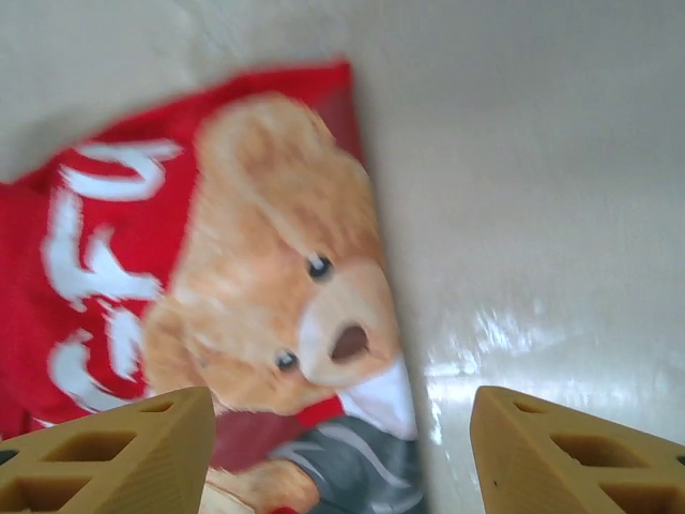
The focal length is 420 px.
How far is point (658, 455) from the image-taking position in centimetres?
6.4

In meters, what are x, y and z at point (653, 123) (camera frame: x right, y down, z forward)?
(0.102, -0.043, 0.136)

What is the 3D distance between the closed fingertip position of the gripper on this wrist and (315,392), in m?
0.084

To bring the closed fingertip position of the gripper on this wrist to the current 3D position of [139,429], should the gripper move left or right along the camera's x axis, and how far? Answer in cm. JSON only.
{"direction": "left", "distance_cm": 3.5}

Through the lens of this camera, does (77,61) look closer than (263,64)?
No

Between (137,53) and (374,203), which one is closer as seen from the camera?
(374,203)

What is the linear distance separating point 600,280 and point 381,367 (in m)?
0.088

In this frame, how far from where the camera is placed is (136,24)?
205 millimetres

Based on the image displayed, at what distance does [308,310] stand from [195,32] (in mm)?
139

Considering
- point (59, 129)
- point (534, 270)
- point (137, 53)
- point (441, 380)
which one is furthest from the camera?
point (59, 129)

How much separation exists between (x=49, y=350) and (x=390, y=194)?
16.3 cm

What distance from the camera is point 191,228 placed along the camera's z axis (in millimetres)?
170

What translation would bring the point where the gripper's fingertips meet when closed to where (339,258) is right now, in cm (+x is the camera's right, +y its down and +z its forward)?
(-0.1, -3.2, 6.6)

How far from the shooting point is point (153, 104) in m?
0.210

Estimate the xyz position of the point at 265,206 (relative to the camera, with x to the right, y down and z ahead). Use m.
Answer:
(-0.028, -0.018, 0.160)

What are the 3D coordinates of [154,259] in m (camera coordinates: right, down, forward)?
(-0.078, 0.002, 0.177)

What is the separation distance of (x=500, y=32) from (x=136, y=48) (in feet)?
0.561

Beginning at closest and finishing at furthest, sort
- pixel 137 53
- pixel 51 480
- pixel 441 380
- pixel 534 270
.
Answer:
pixel 51 480 < pixel 534 270 < pixel 441 380 < pixel 137 53

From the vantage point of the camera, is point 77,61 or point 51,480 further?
point 77,61

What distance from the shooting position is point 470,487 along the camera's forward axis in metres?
0.187

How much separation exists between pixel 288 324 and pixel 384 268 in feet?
0.144

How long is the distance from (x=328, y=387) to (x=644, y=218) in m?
0.131

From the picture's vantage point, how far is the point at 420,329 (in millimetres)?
181

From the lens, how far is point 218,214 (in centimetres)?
16.4

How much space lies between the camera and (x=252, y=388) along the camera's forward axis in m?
0.171

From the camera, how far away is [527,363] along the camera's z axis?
16.7 centimetres

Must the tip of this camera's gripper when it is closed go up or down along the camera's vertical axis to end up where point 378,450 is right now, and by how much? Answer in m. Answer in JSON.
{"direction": "down", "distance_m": 0.052}
